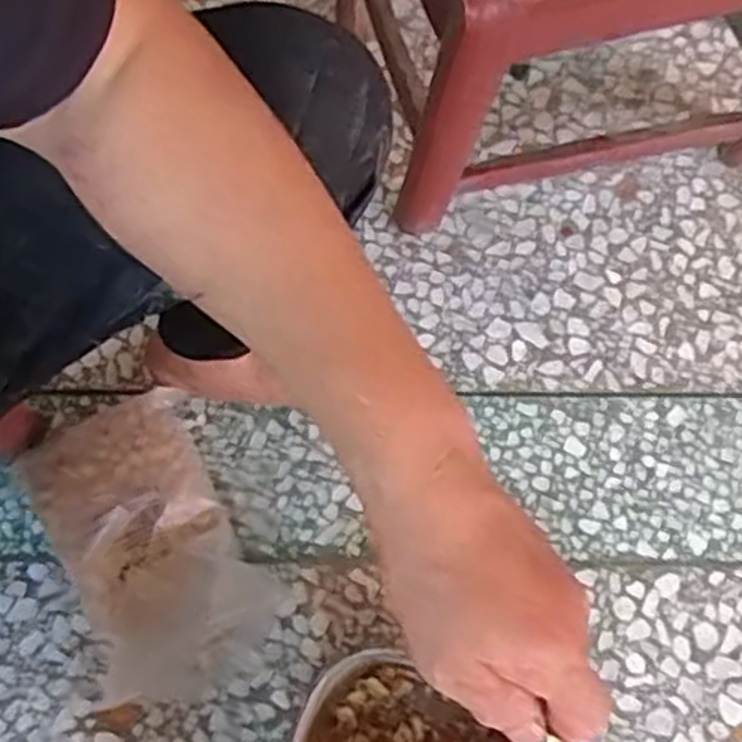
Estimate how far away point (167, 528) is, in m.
0.666
